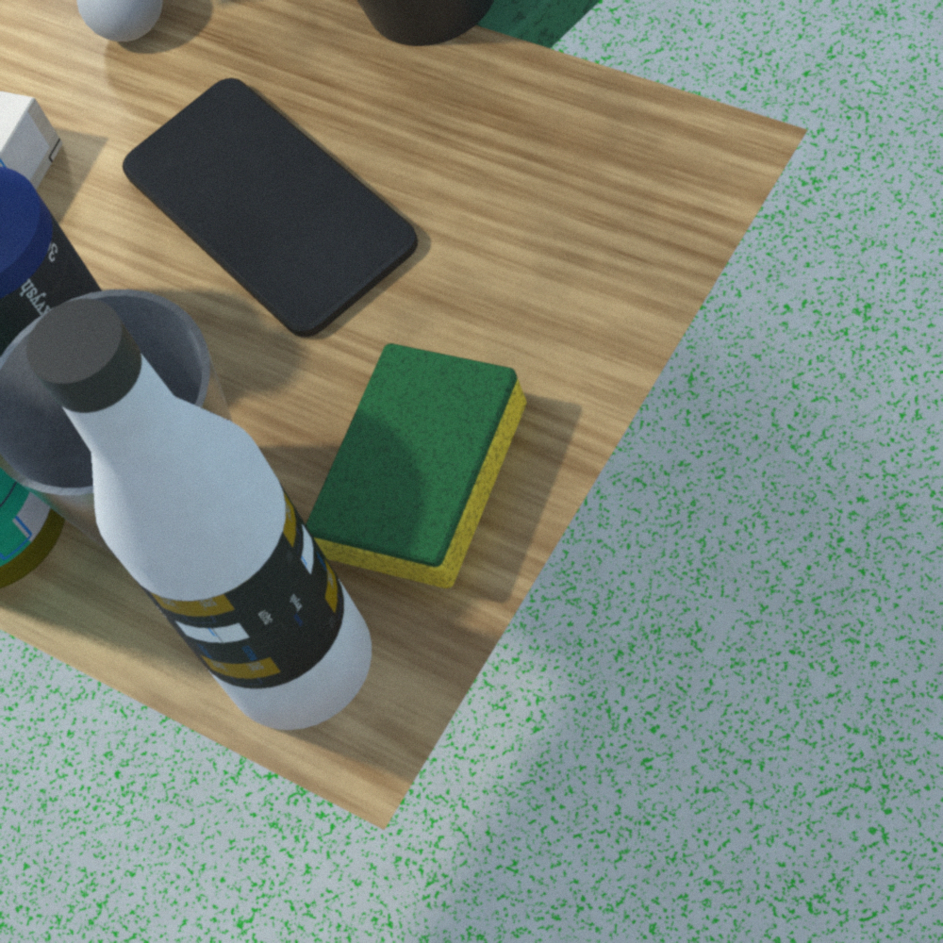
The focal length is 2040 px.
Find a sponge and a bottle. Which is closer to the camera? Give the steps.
Sponge: at (418, 464), depth ≈ 80.3 cm
Bottle: at (204, 526), depth ≈ 66.1 cm
Compare the depths: 66.1 < 80.3
Answer: bottle
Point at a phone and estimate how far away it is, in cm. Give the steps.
Position in the image: (270, 206)
Endpoints: (216, 261), (321, 149)
Span in the image = √((321 - 216)² + (261 - 149)²) = 154 px
Actual span ≈ 7.1 cm
Distance from the camera = focal length · actual span / span in the image = 2040 · 7.1 / 154 = 94.1 cm
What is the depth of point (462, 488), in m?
0.79
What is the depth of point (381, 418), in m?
0.82
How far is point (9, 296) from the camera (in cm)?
82.5
